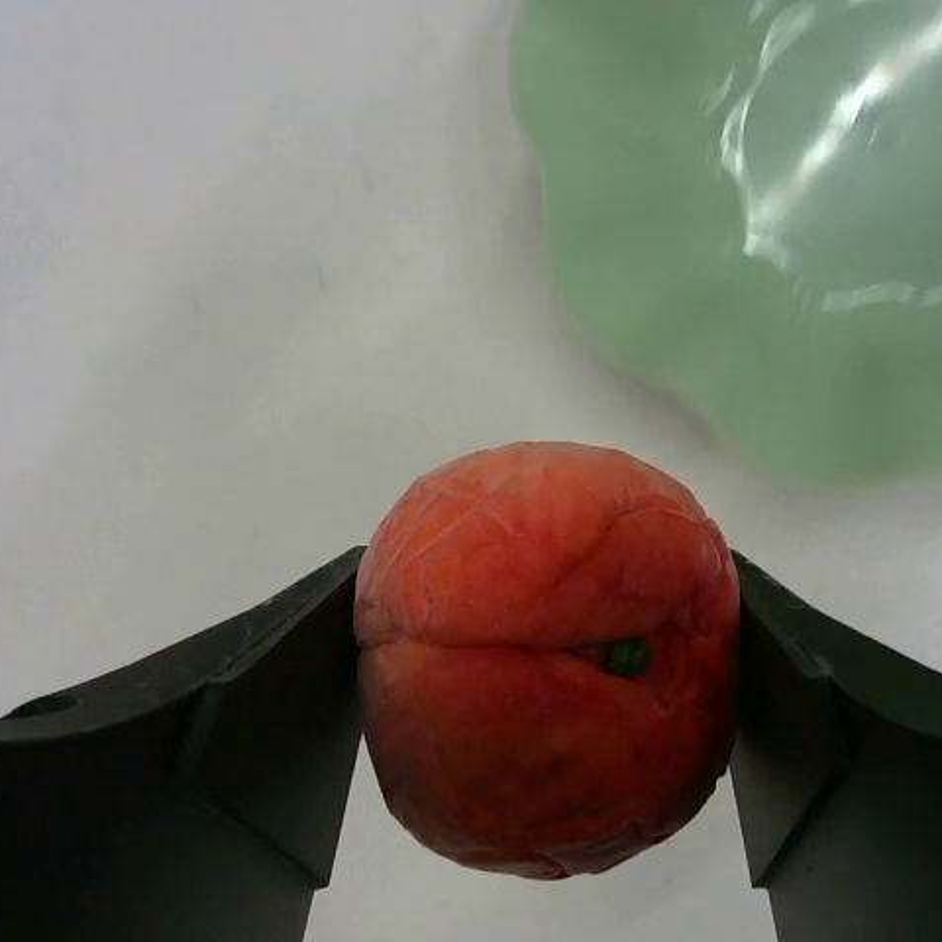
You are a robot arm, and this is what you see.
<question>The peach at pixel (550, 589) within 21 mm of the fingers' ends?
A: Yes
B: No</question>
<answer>B</answer>
